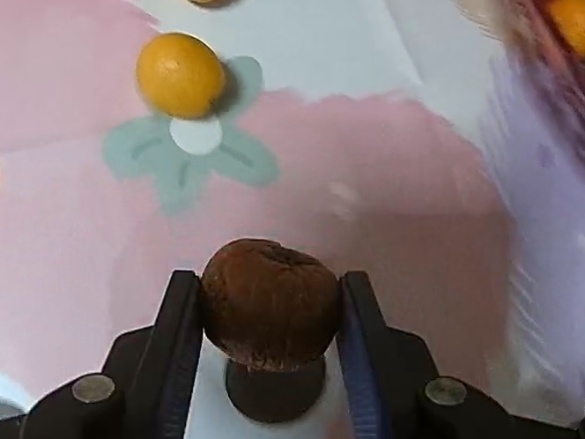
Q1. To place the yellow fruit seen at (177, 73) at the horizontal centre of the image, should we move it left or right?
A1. right

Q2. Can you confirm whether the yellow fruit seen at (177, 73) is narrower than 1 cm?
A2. no

